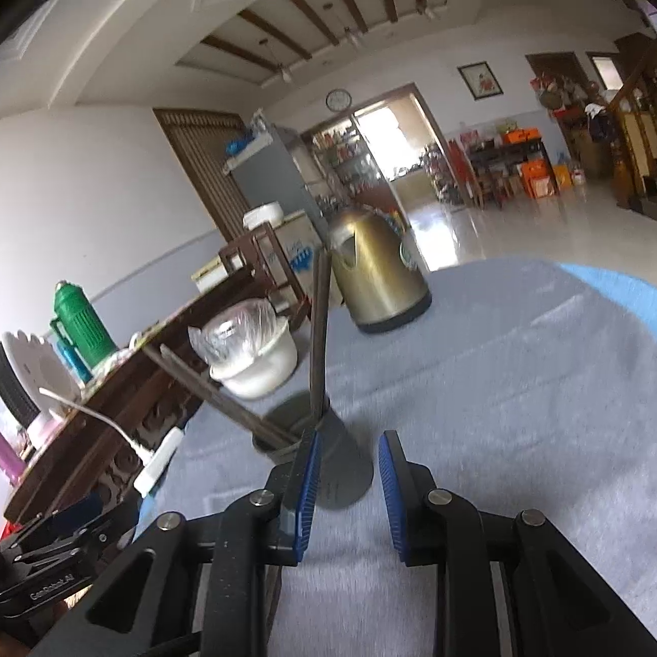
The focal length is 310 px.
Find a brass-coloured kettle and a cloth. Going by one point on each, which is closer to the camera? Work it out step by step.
Brass-coloured kettle: at (381, 283), depth ≈ 49.9 cm
Cloth: at (530, 391), depth ≈ 28.1 cm
Depths: 28.1 < 49.9
Answer: cloth
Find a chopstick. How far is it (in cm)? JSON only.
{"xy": [275, 436], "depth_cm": 27.4}
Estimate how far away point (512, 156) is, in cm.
302.8
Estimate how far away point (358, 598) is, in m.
0.19
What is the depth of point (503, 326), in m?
0.39
